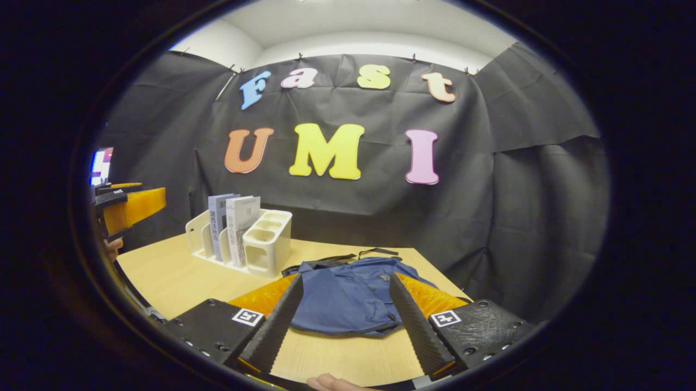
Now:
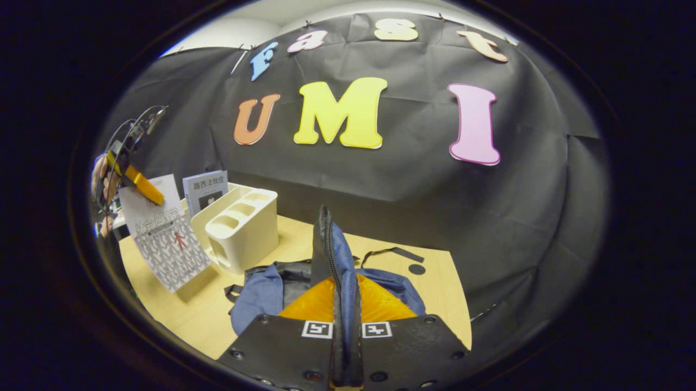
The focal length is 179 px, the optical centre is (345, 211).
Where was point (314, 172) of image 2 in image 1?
[308, 197]
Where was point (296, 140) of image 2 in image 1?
[291, 172]
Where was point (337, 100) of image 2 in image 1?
[327, 141]
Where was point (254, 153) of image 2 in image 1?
[248, 181]
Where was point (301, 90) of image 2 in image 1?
[296, 129]
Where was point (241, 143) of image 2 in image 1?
[233, 171]
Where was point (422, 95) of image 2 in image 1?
[388, 139]
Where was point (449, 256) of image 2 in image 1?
[415, 250]
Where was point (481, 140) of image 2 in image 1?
[426, 168]
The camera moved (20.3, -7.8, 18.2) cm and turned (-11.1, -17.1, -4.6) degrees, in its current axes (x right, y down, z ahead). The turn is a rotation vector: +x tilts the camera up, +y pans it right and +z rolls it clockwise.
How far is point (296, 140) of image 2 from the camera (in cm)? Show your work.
Same point in image 1: (291, 172)
Lens distortion: too large to triangulate
Depth ≈ 64.1 cm
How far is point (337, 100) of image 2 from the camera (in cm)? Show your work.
Same point in image 1: (327, 141)
Lens distortion: too large to triangulate
Depth ≈ 53.3 cm
